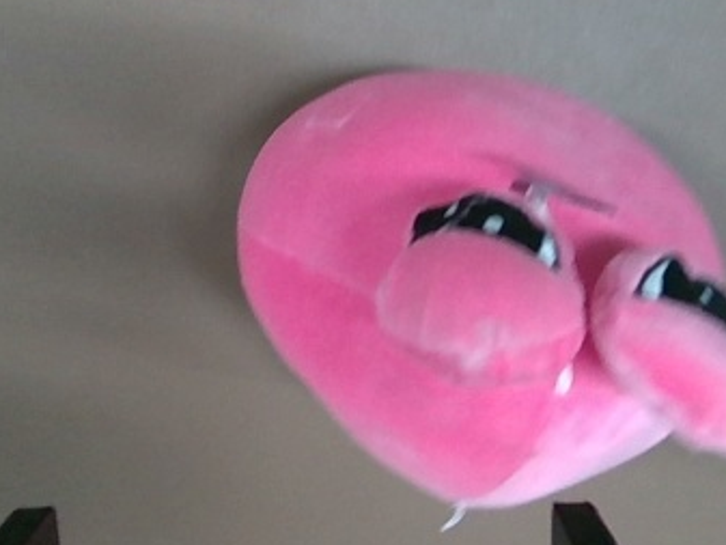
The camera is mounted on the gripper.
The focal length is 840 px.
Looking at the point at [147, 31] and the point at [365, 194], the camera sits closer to the point at [365, 194].
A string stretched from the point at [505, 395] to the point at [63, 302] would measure 23.9 centimeters.
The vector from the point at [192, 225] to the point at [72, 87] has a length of 8.1 centimeters.
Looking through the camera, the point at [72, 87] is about 36.4 centimeters away.
